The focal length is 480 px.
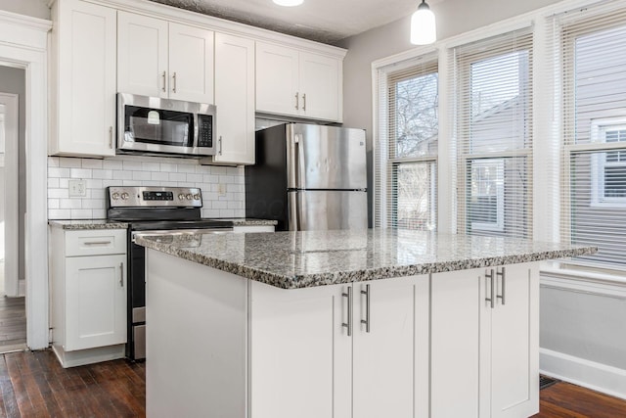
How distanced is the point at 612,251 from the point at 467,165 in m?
1.09

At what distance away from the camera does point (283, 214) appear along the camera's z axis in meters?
3.63

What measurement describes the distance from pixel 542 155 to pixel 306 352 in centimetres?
223

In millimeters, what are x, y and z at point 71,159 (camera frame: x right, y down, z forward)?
(-1691, -350, 3371)

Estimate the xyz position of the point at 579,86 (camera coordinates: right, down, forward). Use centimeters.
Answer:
(154, -71, 278)

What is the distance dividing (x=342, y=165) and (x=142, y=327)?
6.10 ft

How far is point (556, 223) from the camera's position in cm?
287

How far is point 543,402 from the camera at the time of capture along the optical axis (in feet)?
8.15

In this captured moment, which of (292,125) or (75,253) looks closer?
(75,253)

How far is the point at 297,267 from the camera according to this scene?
3.76 ft

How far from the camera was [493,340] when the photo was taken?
1.78 meters

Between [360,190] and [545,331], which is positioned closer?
[545,331]

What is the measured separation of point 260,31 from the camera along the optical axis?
150 inches

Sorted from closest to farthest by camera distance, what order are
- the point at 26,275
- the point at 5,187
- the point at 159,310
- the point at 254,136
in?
the point at 159,310 < the point at 26,275 < the point at 254,136 < the point at 5,187

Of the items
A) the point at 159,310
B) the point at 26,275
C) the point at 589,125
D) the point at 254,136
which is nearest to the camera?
the point at 159,310

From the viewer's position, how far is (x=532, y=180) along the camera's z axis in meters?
2.97

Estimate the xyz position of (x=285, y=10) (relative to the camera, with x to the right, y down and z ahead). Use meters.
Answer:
(-0.21, -1.52, 3.67)

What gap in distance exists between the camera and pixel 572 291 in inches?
110

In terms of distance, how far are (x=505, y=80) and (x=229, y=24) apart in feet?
6.71

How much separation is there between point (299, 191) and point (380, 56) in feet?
4.57

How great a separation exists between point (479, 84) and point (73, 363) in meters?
3.20

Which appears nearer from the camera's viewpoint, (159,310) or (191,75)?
(159,310)

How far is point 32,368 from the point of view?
2.90m
